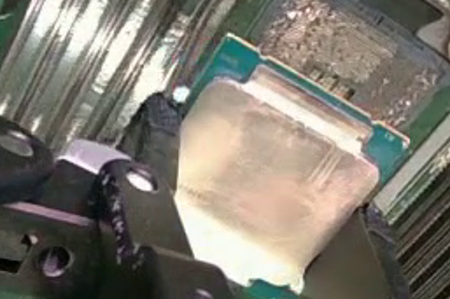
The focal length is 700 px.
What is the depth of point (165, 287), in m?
0.085
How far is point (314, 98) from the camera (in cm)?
13.9
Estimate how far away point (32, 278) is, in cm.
10.5
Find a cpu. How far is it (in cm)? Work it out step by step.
Location: (270, 163)
Edge pixels: (180, 126), (343, 222)
Apparent span = √((343 - 180)² + (222 - 126)²) = 189 px
True span ≈ 4.1 cm
Distance = focal length × true span / apparent span = 700 × 4.1 / 189 = 15.2 cm
